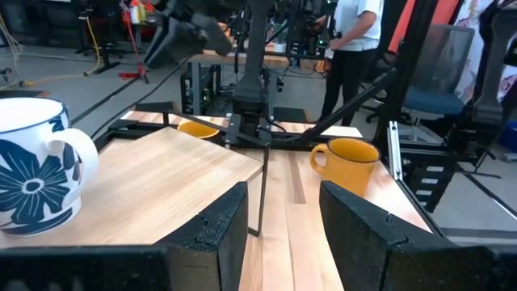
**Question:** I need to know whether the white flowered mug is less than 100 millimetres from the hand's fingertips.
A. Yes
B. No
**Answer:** B. No

